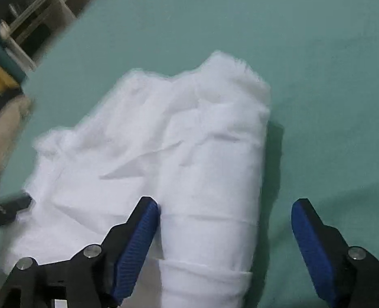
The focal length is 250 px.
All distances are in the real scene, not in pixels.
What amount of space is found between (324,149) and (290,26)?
0.149 meters

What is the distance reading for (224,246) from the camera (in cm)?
10.5

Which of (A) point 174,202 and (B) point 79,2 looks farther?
(B) point 79,2

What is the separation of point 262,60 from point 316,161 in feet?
0.369

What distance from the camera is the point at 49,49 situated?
0.861 m

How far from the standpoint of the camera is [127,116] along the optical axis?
176mm

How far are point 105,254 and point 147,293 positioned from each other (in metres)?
0.041

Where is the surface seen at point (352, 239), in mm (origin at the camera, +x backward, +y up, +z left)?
(-105, -47, -82)

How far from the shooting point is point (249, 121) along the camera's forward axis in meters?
0.128

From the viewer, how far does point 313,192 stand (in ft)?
0.422

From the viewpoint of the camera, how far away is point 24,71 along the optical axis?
55.94 inches

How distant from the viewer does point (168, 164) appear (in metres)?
0.138

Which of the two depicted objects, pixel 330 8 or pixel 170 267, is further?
pixel 330 8

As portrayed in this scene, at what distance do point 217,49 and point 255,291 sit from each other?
22.6 cm

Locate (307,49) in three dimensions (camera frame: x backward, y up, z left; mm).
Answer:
(-185, 90, -100)

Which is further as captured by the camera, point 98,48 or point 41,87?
point 41,87

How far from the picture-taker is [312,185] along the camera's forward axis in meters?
0.131
